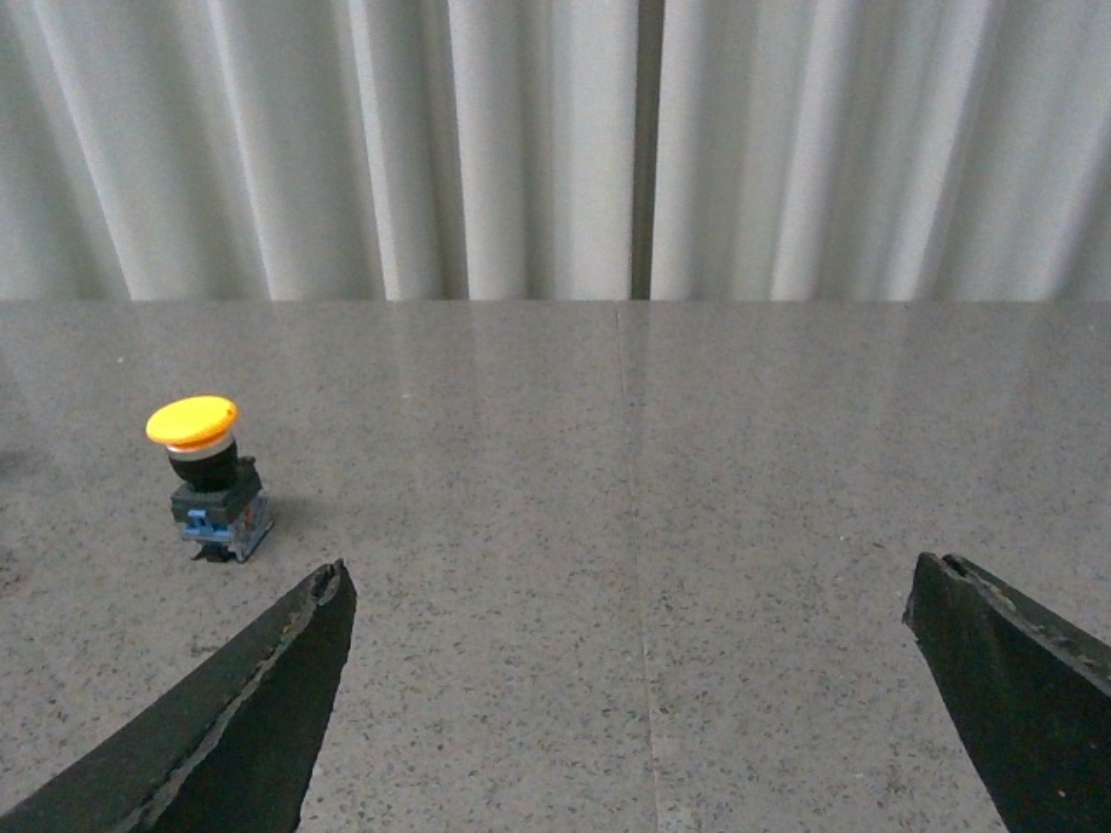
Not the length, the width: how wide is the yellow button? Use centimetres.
My estimate is 4 cm.

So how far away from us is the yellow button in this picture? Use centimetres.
Roughly 32 cm from the viewpoint.

